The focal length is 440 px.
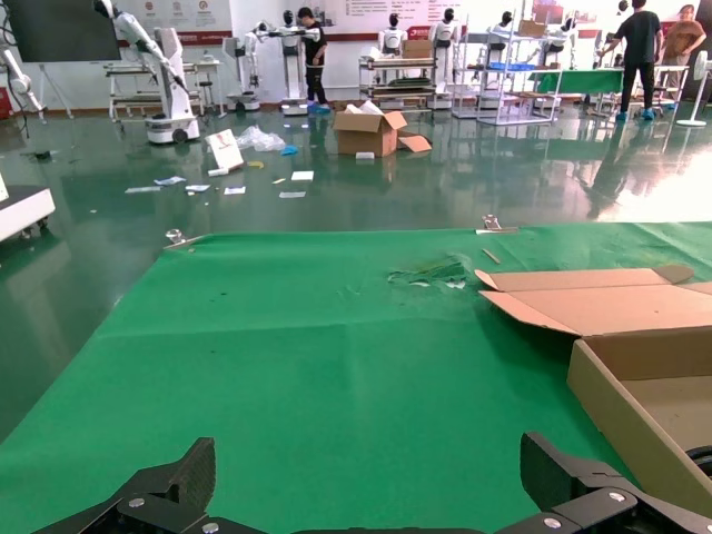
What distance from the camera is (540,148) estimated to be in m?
4.132

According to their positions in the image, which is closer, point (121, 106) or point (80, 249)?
point (80, 249)

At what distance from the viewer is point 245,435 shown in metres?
0.383

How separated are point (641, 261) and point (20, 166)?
483.6cm

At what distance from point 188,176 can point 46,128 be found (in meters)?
2.921

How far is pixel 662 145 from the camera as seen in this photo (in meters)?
4.055

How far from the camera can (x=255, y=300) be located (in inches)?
23.34

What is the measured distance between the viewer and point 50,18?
3.946 meters

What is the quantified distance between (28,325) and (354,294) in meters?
1.778

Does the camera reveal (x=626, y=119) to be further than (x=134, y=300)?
Yes

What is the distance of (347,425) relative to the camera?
0.390 metres

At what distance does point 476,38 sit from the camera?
4.555 metres

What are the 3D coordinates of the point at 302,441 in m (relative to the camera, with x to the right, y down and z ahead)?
(-0.044, 0.152, 0.376)

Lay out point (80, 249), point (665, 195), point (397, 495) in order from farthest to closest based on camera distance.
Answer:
point (665, 195) → point (80, 249) → point (397, 495)

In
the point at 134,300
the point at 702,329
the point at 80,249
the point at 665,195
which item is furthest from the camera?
the point at 665,195

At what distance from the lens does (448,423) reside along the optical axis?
38.9cm

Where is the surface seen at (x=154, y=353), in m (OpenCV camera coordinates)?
(-0.225, 0.100, 0.492)

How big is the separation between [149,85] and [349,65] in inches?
95.00

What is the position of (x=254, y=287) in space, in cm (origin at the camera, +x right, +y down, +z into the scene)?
(-14.2, 3.3, 62.7)

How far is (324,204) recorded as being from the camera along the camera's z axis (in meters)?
3.044

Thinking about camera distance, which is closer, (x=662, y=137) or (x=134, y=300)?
(x=134, y=300)

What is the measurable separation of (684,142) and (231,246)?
191.85 inches

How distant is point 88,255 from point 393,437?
247.5 centimetres
